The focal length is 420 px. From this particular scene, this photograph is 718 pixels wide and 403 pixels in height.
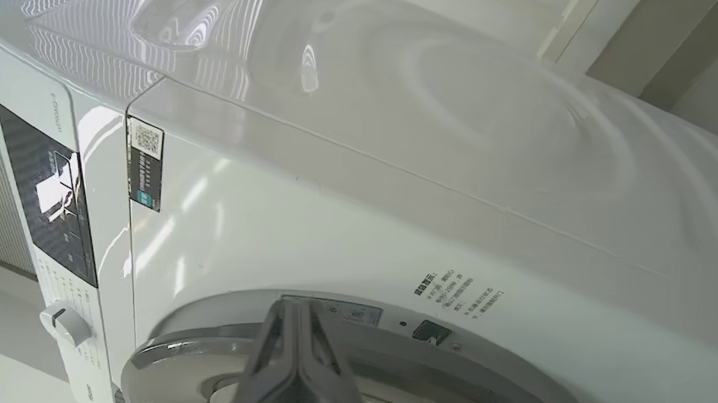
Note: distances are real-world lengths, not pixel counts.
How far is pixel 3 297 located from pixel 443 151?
1.82 metres

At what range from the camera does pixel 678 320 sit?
260 mm

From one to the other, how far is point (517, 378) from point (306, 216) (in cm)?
16.8

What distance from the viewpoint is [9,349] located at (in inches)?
44.98

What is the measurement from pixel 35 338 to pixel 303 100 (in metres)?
1.52

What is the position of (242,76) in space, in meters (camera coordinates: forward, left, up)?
(0.291, 0.079, 0.085)

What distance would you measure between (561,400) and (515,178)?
14.7cm

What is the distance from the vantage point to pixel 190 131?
0.24 metres

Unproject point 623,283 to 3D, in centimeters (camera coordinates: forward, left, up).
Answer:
(26.4, -14.9, -4.8)

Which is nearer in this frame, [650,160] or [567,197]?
[567,197]

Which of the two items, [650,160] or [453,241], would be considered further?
[650,160]

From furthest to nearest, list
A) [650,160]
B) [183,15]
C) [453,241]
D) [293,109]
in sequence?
[650,160]
[183,15]
[293,109]
[453,241]

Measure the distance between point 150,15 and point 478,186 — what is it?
267 millimetres

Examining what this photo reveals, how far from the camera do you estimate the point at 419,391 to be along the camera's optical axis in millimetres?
250

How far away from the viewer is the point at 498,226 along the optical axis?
26.0cm

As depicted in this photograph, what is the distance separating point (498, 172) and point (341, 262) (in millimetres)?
119

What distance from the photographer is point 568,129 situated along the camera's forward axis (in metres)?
0.38

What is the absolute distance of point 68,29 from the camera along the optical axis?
273 mm

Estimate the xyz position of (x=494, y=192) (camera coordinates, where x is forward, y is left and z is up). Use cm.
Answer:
(28.2, -8.2, 0.5)

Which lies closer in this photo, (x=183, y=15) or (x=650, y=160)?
(x=183, y=15)

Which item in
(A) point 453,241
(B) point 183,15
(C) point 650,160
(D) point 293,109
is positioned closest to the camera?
(A) point 453,241

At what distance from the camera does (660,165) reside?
0.40 metres

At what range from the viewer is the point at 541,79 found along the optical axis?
1.446 feet
